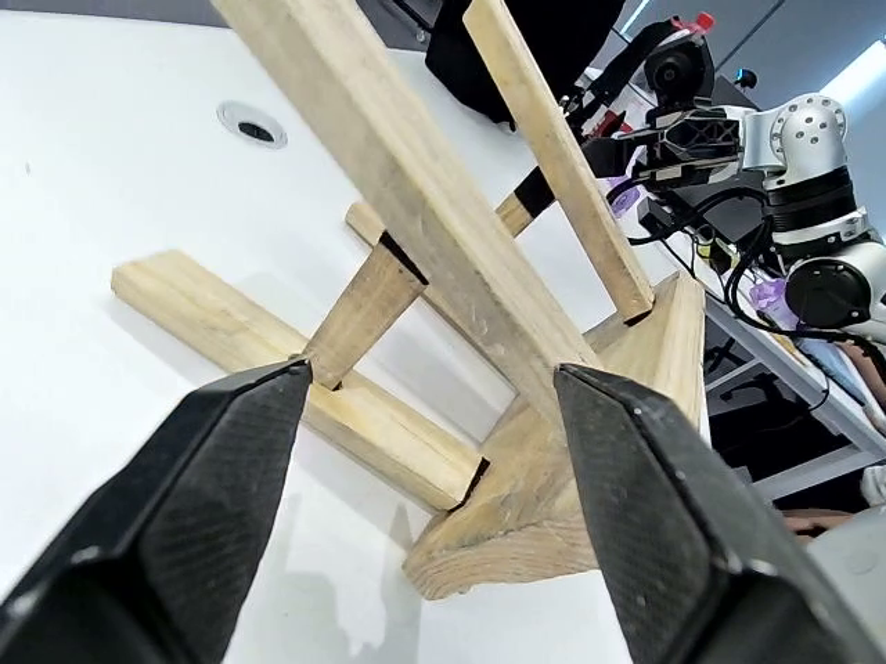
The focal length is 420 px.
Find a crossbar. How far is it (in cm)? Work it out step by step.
Location: (364, 296)
Opposite edges: (339, 298), (384, 332)
Size in pixels = √((384 - 339)² + (332 - 298)²) = 56 px
Physical size ≈ 2.6 cm
Depth = focal length · physical size / size in pixels = 420 · 2.6 / 56 = 19.5 cm
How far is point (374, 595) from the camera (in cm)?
20.3
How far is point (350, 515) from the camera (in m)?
0.22
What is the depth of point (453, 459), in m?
0.24
